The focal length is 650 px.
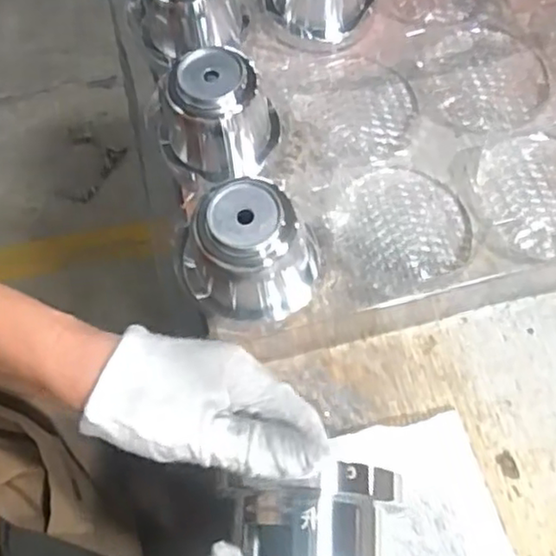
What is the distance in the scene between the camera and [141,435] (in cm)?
29.2

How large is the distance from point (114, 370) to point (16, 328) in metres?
0.056

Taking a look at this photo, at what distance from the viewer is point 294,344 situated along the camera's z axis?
444mm

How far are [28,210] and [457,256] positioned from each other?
42.06 inches

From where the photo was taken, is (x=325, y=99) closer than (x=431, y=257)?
No

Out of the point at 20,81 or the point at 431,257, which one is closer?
the point at 431,257

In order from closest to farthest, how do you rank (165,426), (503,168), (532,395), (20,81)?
(165,426), (532,395), (503,168), (20,81)

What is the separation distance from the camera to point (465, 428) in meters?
0.423

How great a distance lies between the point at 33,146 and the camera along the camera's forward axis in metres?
1.320

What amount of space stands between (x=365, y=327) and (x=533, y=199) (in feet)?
0.509

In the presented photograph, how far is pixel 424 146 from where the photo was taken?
0.488 m

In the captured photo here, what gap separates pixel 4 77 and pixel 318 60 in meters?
1.193

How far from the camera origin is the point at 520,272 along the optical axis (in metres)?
0.455

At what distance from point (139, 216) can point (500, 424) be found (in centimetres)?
98.4

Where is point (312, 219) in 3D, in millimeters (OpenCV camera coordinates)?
(24, -44, 473)

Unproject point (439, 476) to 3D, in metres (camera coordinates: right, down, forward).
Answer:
(0.094, 0.114, 0.412)

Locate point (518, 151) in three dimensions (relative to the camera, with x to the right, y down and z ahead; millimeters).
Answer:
(177, -95, 488)

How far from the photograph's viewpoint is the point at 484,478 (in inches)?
16.36

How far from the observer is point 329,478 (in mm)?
301

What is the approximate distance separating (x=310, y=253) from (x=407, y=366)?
0.095 m

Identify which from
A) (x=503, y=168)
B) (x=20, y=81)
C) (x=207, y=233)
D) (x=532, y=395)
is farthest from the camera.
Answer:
(x=20, y=81)

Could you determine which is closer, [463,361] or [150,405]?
[150,405]

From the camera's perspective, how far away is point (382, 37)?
0.534 metres
